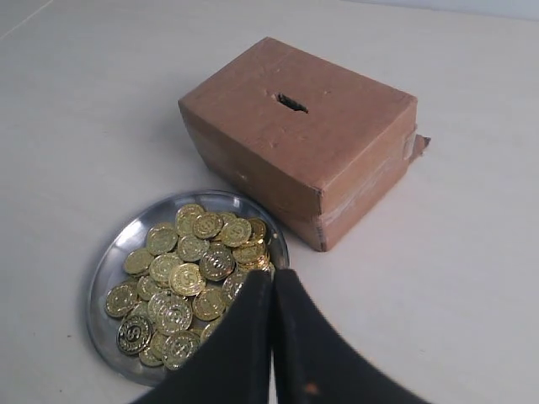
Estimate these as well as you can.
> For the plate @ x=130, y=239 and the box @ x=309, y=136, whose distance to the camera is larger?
plate
